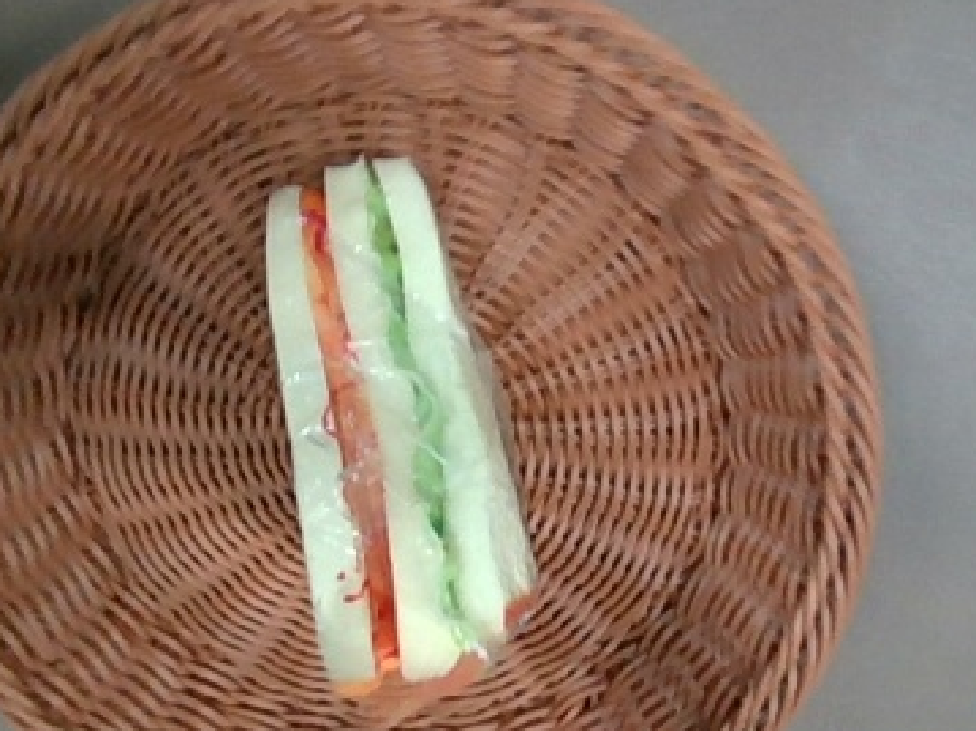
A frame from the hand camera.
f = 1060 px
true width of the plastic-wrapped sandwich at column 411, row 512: 55 millimeters
